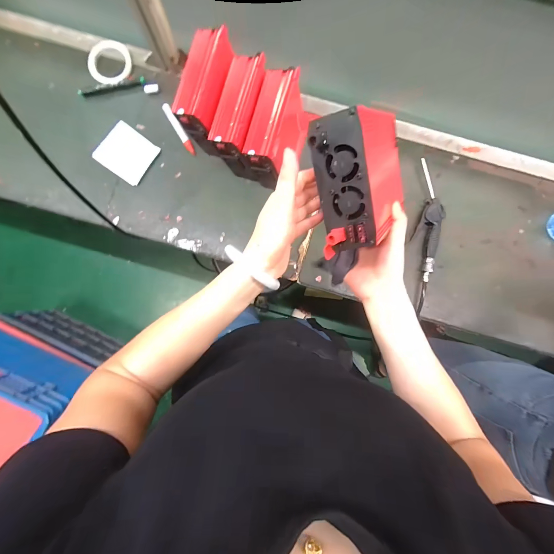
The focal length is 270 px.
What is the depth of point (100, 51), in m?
0.62
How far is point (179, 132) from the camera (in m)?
0.62
